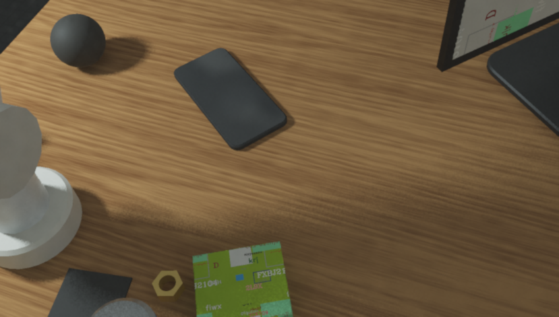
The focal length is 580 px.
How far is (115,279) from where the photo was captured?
570mm

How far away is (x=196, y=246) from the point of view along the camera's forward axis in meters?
0.589

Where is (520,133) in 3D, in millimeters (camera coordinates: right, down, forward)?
(267, -28, 648)

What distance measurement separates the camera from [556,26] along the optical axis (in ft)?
2.399

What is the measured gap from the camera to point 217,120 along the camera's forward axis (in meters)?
0.678

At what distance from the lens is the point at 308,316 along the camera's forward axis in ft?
1.764

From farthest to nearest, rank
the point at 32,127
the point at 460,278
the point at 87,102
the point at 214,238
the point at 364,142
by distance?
the point at 87,102
the point at 364,142
the point at 214,238
the point at 460,278
the point at 32,127

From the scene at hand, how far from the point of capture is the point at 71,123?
702 millimetres

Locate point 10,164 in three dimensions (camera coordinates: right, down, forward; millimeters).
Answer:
(-230, 5, 499)

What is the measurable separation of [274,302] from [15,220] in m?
0.259

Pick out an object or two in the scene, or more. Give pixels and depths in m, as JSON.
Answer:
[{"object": "ball", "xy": [78, 40], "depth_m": 0.709}, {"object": "phone", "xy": [230, 98], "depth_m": 0.697}, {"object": "nut", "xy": [165, 279], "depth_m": 0.562}]

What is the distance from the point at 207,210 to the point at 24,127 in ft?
0.652

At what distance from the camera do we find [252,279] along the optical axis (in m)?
0.532

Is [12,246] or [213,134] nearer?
[12,246]

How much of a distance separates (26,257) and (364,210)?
1.108ft

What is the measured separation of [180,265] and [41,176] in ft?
0.585

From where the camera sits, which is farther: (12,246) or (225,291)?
(12,246)

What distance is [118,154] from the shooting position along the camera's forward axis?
2.189 ft
